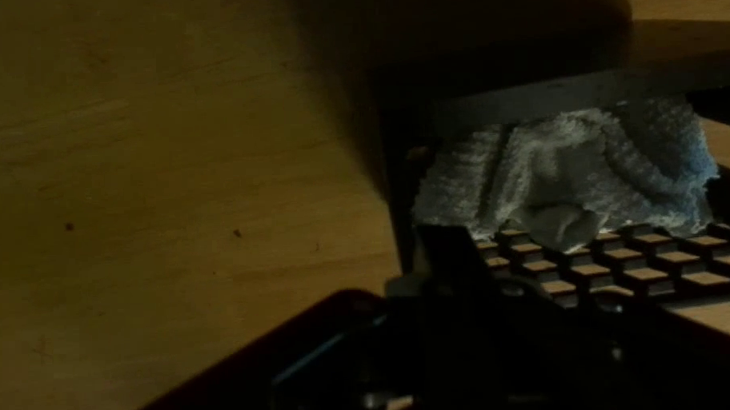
Question: The surface at [94, 315] is how far from the camera?
Answer: 33.6cm

Question: how far is the surface at [43, 271] from the surface at [94, 315] in real life
Answer: 3.8cm

Question: Need depth of the surface at [283, 375] from the camera.
Answer: 9.9cm

